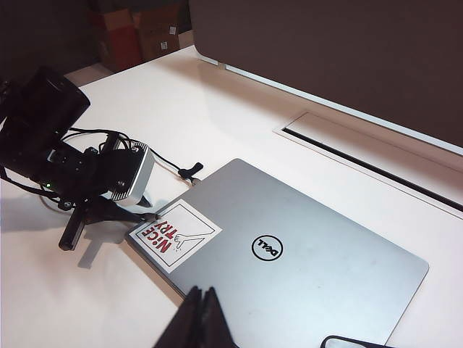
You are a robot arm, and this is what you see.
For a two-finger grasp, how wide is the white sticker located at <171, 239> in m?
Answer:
About 0.090 meters
